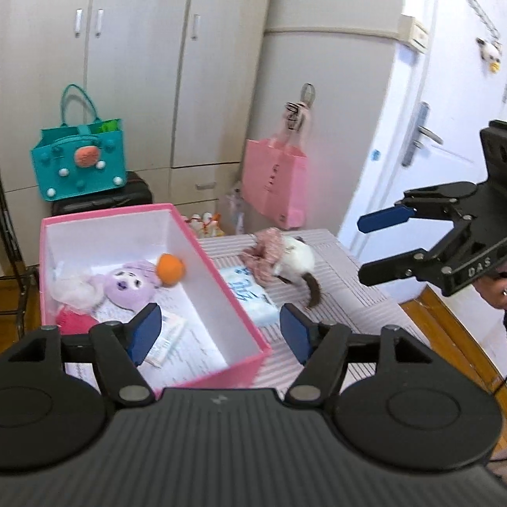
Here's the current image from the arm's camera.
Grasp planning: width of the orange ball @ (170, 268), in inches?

1.9

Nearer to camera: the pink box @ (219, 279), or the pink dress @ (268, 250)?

pink box

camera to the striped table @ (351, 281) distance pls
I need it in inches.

21.6

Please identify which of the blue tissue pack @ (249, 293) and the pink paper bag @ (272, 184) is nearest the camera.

blue tissue pack

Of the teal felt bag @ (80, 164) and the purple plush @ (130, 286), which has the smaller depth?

purple plush

